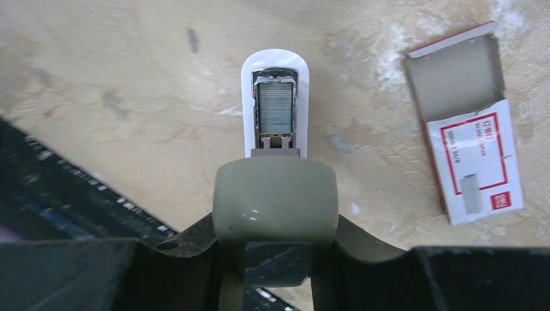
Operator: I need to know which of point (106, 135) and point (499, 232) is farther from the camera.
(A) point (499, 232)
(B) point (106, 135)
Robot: (B)
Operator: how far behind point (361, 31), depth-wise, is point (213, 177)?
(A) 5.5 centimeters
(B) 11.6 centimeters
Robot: (A)
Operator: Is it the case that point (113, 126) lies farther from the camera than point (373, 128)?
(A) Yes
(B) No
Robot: (A)
